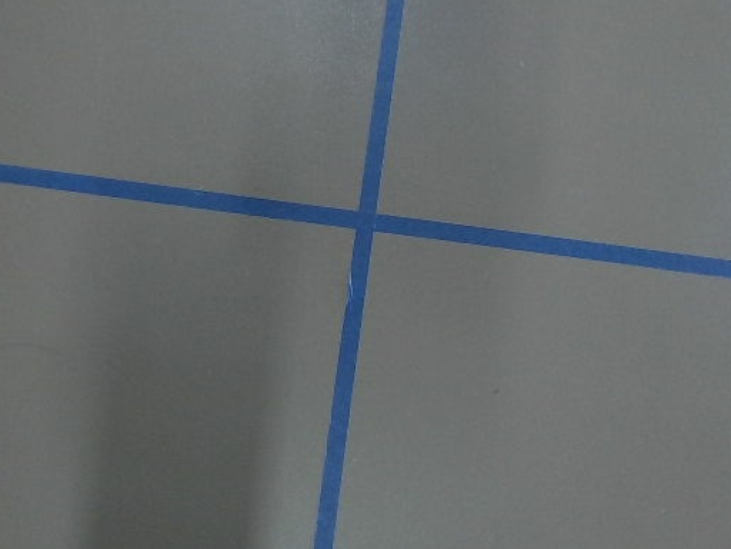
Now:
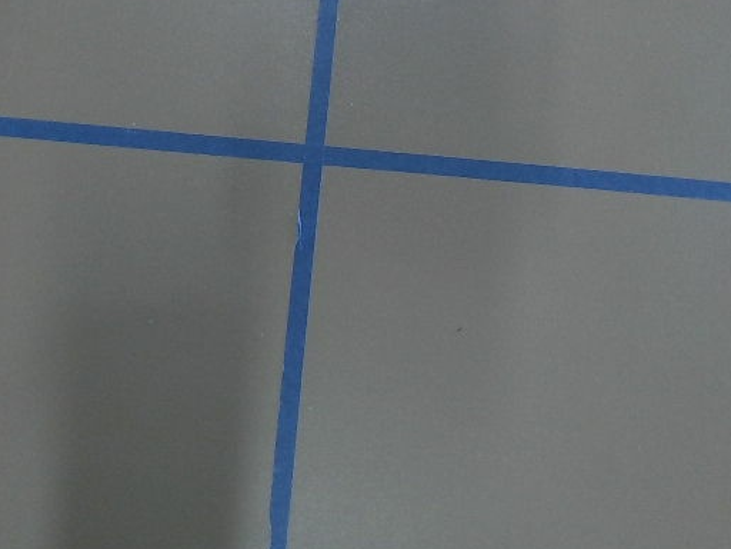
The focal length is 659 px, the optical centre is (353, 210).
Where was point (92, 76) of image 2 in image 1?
[163, 140]
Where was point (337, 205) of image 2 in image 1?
[386, 269]
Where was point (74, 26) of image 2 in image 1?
[150, 94]
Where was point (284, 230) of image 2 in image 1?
[336, 291]
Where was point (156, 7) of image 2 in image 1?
[226, 80]
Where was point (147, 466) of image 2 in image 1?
[199, 511]
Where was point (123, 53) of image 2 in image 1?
[193, 121]
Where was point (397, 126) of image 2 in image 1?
[443, 198]
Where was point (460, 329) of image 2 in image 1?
[496, 390]
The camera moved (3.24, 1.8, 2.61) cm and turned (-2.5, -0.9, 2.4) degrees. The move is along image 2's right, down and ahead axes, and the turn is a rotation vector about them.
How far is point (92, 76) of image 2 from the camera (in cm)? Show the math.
Same point in image 1: (163, 140)
Lens distortion: small
Corrected for the turn = (163, 140) rotated by (2.5, 0.9, -2.4) degrees = (170, 119)
Parallax in x = 170 − 92 = 78 px
Pixels from centre = 170 − 353 = -183 px
Depth = (focal length × move right − pixels from centre × move ahead) ÷ parallax = (659 × 3.24 − (-183) × 2.61) ÷ 78 = (2135.16 − (-477.63)) ÷ 78 = 2612.79 ÷ 78 = 33.5 cm
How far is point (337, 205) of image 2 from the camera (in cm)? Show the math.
Same point in image 1: (386, 269)
Lens distortion: small
Corrected for the turn = (386, 269) rotated by (2.5, 0.9, -2.4) degrees = (398, 239)
Parallax in x = 398 − 337 = 61 px
Pixels from centre = 398 − 353 = 45 px
Depth = (focal length × move right − pixels from centre × move ahead) ÷ parallax = (659 × 3.24 − 45 × 2.61) ÷ 61 = (2135.16 − 117.45) ÷ 61 = 2017.71 ÷ 61 = 33.1 cm
